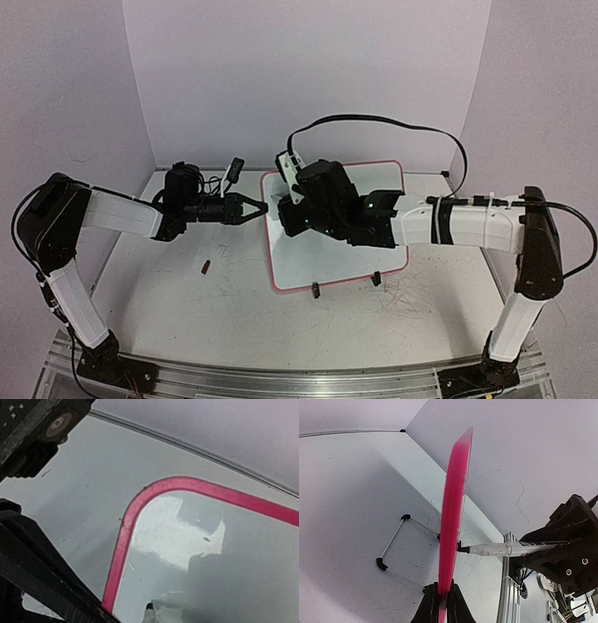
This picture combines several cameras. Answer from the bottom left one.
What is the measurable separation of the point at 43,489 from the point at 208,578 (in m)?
0.428

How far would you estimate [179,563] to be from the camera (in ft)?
0.448

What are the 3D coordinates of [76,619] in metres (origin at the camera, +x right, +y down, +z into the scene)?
(-0.033, 0.048, 0.138)

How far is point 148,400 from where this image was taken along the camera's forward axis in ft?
2.187

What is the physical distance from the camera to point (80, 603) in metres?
0.141

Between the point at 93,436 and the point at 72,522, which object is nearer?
the point at 72,522

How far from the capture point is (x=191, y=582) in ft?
0.446

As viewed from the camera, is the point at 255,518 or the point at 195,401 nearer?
the point at 255,518

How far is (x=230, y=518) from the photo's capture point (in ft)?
0.422

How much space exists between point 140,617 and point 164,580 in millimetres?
22

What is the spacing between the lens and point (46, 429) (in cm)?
13.9

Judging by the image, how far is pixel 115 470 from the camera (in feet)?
1.792

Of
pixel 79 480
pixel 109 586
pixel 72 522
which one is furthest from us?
pixel 79 480

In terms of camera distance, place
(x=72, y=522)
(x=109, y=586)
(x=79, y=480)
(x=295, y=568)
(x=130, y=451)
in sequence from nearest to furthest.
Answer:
(x=295, y=568)
(x=109, y=586)
(x=72, y=522)
(x=79, y=480)
(x=130, y=451)

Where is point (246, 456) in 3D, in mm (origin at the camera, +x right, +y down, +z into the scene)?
(182, -105, 598)

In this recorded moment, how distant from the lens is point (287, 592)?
0.409 ft

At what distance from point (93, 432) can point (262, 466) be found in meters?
0.328

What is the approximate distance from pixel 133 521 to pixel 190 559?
2.9 cm

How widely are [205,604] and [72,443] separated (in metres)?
0.526

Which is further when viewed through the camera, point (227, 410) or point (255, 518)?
point (227, 410)

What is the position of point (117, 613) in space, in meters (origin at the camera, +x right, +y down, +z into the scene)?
(-0.015, 0.047, 0.146)

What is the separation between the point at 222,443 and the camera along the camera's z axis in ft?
2.022
